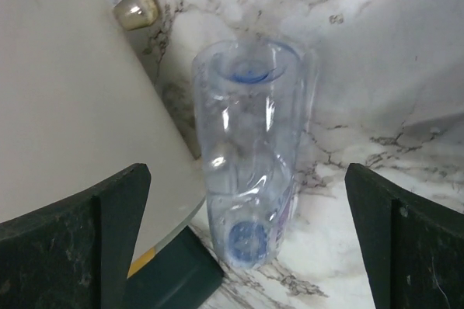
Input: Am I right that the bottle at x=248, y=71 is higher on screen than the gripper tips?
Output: Yes.
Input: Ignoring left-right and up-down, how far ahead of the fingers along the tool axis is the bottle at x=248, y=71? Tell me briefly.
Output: Approximately 39 mm.
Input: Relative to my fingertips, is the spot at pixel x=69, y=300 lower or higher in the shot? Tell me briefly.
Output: The spot at pixel x=69, y=300 is lower in the shot.
